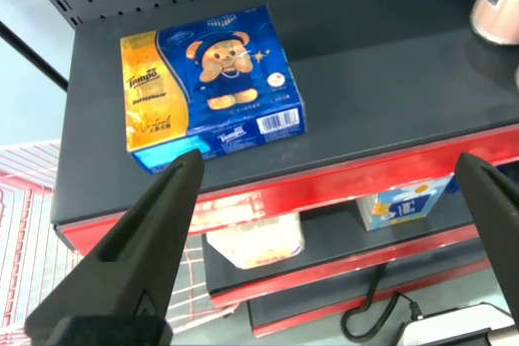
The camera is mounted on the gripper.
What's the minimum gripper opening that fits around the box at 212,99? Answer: 6.0 inches
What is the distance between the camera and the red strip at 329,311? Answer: 42.0 inches
